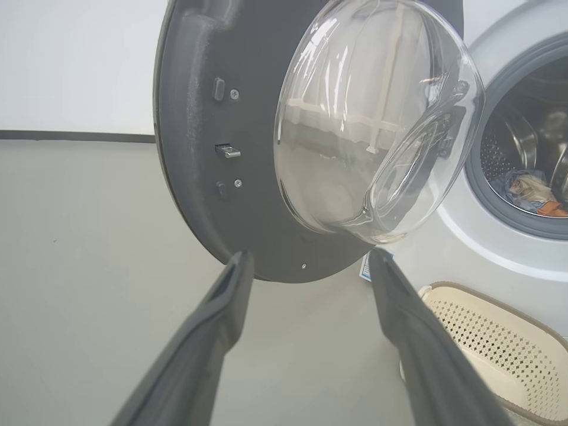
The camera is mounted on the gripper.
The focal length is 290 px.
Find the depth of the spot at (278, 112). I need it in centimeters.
24.4 cm.
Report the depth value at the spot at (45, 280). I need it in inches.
27.3 in.
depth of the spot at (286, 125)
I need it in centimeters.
25.3 cm.
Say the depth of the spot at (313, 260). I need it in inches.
15.2 in.
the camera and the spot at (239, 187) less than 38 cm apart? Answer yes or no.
Yes.
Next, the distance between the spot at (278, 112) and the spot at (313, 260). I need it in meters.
0.211 m.
